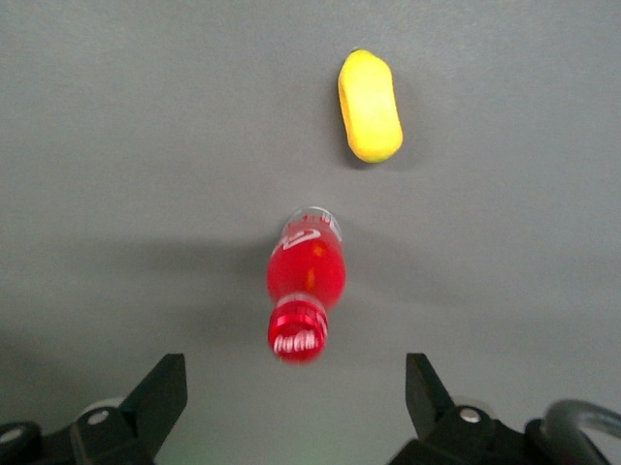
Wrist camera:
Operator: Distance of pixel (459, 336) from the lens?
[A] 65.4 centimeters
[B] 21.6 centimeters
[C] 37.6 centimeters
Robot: C
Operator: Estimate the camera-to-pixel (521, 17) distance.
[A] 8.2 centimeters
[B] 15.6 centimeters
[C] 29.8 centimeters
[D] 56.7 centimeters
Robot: C
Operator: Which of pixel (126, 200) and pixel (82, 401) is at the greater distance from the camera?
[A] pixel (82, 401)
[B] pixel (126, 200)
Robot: A
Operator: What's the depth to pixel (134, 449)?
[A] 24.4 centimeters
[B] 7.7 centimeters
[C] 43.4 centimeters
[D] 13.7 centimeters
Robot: B
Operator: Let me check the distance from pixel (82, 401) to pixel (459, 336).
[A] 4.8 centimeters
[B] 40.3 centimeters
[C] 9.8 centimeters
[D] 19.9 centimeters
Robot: B
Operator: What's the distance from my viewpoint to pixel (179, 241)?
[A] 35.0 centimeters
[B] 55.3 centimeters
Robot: A
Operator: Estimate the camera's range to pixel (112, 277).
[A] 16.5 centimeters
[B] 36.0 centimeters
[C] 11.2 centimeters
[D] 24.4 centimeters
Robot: B
